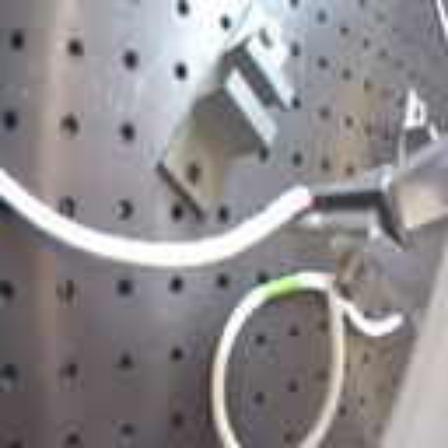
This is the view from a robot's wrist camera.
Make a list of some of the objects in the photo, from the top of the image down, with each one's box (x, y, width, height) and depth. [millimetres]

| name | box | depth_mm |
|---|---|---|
| metal bracket | [161, 7, 133, 210] | 156 |
| metal bracket | [396, 88, 42, 73] | 258 |
| white cable | [343, 301, 59, 39] | 224 |

